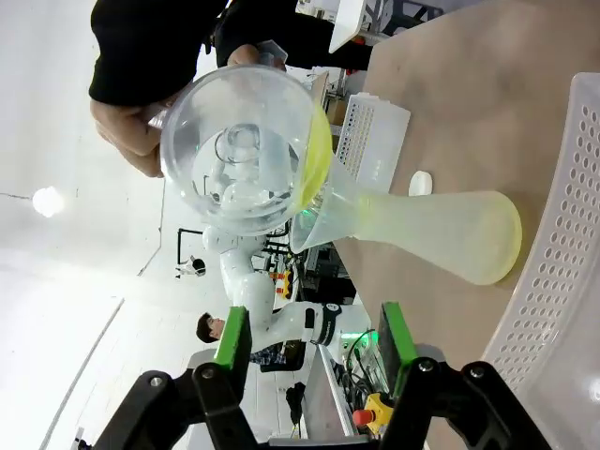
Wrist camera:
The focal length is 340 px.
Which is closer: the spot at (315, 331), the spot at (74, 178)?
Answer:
spot at (315, 331)
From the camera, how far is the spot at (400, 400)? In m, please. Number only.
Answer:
0.08
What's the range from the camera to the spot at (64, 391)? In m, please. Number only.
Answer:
2.13
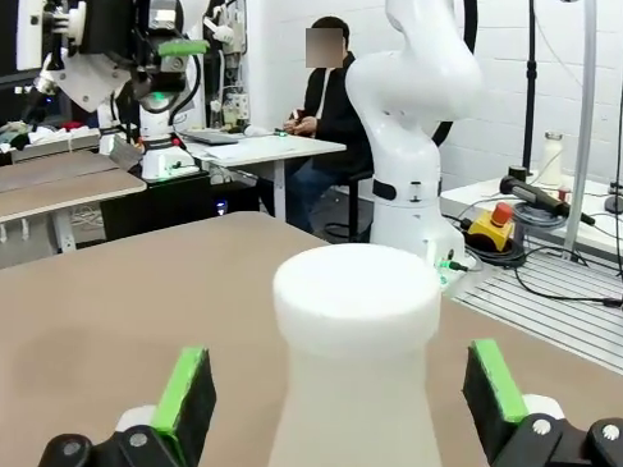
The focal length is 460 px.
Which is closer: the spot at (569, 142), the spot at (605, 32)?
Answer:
spot at (605, 32)
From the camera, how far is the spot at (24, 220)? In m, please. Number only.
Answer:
3.67
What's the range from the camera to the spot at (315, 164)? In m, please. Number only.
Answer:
2.34
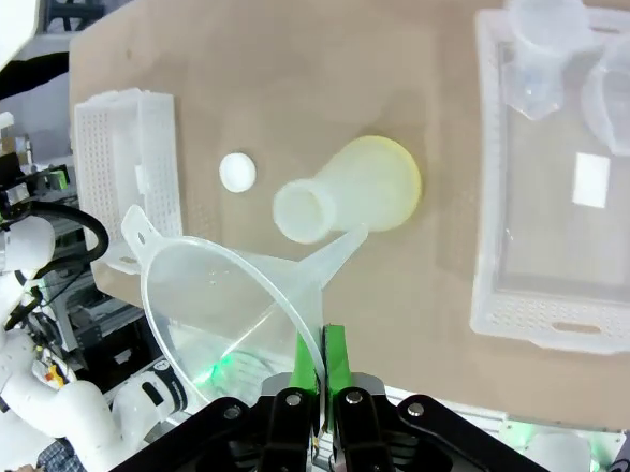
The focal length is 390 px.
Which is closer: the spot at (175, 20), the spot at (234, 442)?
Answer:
spot at (234, 442)
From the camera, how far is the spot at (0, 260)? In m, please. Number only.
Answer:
0.48
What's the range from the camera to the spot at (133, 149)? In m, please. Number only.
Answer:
0.62
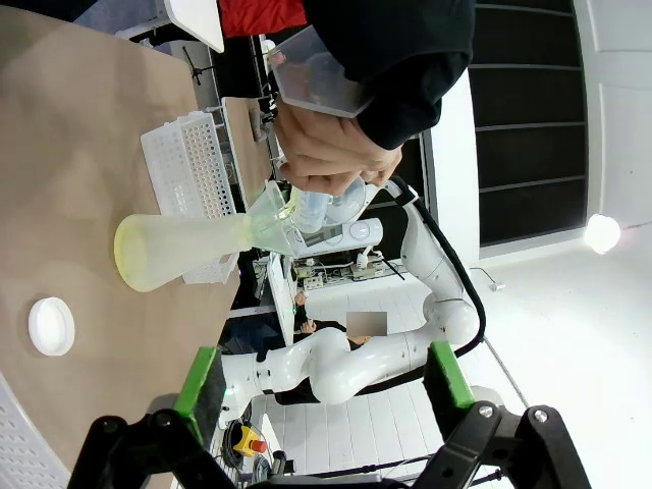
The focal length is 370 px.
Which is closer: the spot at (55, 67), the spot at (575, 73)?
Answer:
spot at (55, 67)
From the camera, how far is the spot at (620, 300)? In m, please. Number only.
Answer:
3.27
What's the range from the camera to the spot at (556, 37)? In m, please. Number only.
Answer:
3.53
